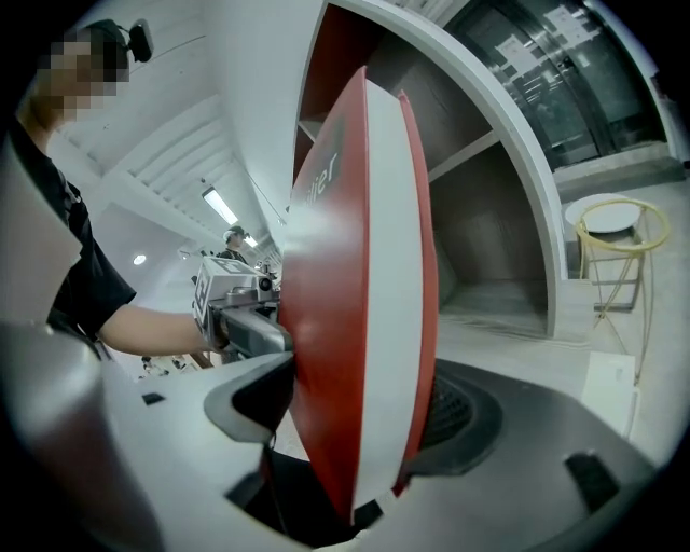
Input: what depth is pixel (329, 297) at
Output: 83 millimeters
Input: What is the depth value of pixel (479, 178)?
Output: 223 millimeters
Input: How much distance separates the camera from pixel (230, 178)?
Output: 2013 millimeters
Input: whether pixel (485, 339) is farther from the viewer than pixel (228, 176)
Output: no
Input: Depth reading at pixel (415, 238)?
Output: 63 millimeters
Input: Say the depth of pixel (472, 225).
Output: 294 millimeters
